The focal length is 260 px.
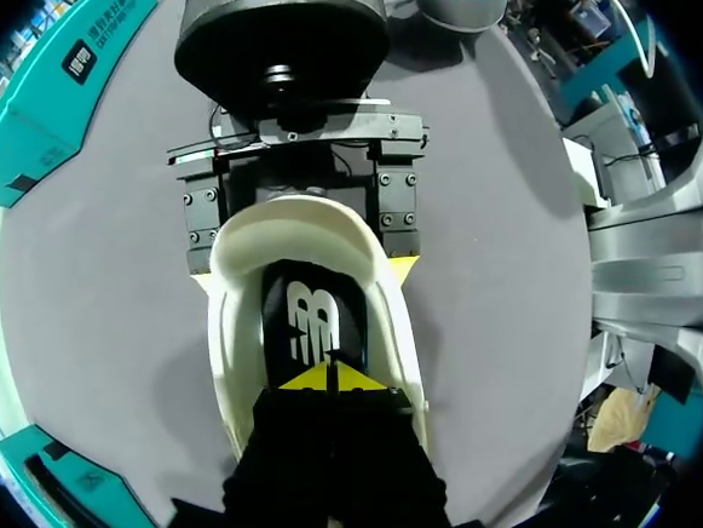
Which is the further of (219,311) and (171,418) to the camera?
(171,418)

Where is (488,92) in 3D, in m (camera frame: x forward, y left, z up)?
(0.212, -0.156, 0.195)

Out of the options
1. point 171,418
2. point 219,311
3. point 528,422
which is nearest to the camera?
point 219,311

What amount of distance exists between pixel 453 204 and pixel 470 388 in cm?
15.7

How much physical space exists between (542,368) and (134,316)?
1.290ft

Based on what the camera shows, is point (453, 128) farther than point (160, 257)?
Yes

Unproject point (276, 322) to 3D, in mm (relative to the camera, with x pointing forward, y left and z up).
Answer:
(136, 42, -33)

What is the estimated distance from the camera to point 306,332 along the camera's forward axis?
135 mm

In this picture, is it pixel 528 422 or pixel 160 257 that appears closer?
pixel 160 257

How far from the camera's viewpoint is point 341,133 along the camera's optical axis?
10.4cm

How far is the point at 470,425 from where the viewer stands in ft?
0.61

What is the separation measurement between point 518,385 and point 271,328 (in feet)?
0.77

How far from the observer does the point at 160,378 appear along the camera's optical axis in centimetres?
15.3

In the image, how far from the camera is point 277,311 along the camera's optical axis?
5.40 inches

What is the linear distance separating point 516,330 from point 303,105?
0.24 metres

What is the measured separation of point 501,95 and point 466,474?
16.76 inches

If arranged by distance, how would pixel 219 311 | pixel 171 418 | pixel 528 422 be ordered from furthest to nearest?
pixel 528 422
pixel 171 418
pixel 219 311

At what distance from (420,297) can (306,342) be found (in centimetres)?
9.3

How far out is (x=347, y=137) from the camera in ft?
0.34

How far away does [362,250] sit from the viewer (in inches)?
3.58

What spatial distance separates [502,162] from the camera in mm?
205

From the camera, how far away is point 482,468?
0.606 ft

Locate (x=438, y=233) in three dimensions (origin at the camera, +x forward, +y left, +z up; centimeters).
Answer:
(19.0, -6.7, 2.4)
